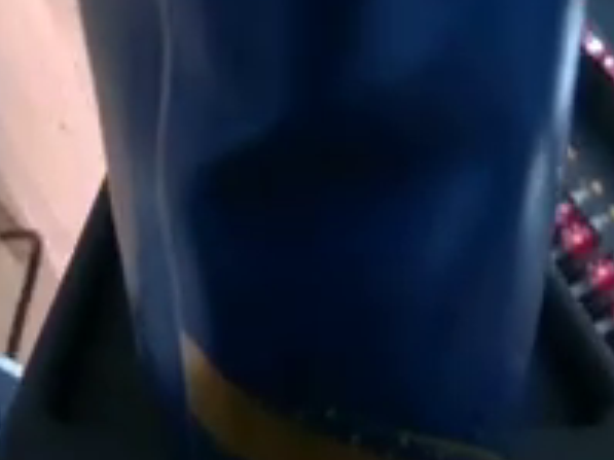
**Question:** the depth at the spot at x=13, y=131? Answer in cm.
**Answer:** About 56.0 centimeters.

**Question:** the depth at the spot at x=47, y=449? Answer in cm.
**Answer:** About 7.6 centimeters.

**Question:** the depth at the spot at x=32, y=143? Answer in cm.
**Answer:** About 55.8 centimeters.

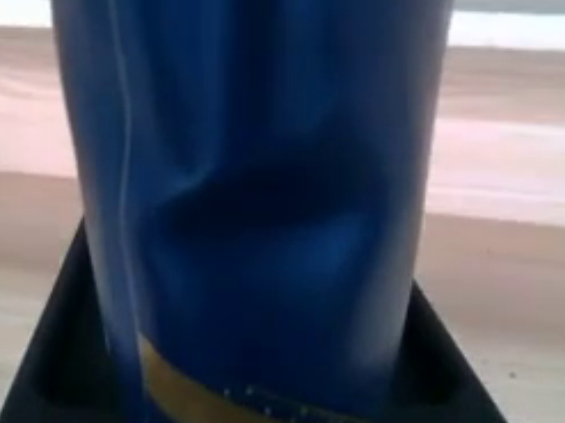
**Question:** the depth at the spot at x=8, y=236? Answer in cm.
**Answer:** About 50.0 centimeters.

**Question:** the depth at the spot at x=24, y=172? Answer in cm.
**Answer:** About 58.0 centimeters.

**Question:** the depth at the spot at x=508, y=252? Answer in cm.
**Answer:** About 49.0 centimeters.

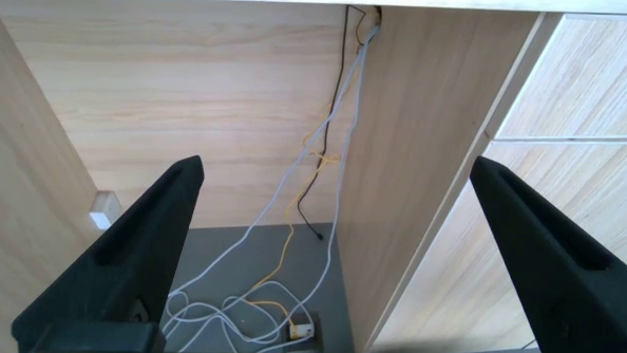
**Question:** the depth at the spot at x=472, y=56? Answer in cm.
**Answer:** About 38.0 centimeters.

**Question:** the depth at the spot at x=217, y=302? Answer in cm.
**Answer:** About 102.1 centimeters.

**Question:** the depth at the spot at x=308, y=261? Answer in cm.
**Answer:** About 110.8 centimeters.

